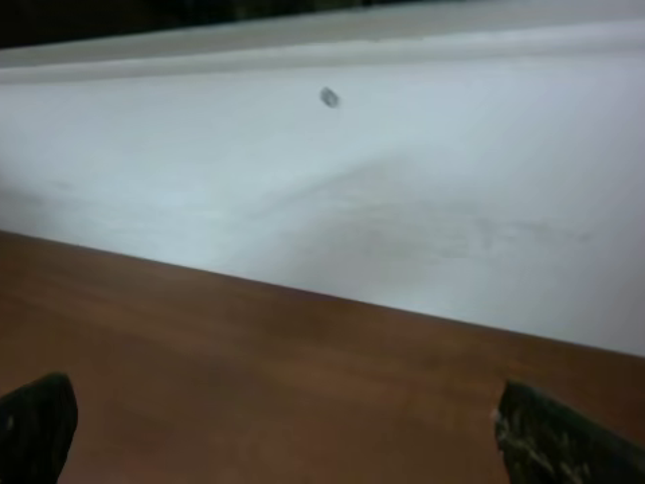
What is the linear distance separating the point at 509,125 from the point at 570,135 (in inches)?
1.86

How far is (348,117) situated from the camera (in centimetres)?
43.6

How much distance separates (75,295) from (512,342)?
73.2cm

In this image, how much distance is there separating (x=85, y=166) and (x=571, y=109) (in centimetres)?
64.5

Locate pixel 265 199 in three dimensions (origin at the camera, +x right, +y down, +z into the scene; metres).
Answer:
(-0.076, -0.055, 0.569)

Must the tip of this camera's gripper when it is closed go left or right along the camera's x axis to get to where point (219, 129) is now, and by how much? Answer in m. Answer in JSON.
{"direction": "left", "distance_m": 0.114}

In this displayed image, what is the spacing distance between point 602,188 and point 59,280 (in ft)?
2.863

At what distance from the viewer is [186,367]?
2.066ft

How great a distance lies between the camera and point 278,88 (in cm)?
43.7

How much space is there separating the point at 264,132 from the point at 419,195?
18.5cm

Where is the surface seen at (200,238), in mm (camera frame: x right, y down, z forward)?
(-198, -5, 696)

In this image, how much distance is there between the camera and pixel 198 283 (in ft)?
2.451

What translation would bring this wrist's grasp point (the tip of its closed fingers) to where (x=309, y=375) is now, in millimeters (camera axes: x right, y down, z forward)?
(-11, 146, 497)

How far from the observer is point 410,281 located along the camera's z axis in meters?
0.591

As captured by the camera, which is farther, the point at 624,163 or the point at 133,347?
the point at 133,347

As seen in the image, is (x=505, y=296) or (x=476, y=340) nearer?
(x=505, y=296)

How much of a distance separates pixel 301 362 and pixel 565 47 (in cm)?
46.4

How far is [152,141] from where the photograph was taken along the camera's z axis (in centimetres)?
56.3

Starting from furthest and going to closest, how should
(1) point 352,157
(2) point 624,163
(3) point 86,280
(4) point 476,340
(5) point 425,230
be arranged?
(3) point 86,280 → (4) point 476,340 → (5) point 425,230 → (1) point 352,157 → (2) point 624,163

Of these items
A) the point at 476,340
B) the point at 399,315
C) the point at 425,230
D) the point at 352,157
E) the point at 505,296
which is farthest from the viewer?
the point at 399,315

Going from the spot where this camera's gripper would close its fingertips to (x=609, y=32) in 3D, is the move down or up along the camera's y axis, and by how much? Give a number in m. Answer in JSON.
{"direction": "up", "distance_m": 0.185}

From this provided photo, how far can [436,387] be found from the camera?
0.554 meters

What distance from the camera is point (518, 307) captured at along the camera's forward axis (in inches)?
21.80

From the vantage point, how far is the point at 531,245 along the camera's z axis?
475mm

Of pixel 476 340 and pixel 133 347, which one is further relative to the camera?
pixel 133 347

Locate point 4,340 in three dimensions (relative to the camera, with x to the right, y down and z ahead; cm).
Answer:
(-56.2, 17.5, 72.6)

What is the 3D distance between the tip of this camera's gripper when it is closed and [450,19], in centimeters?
37.1
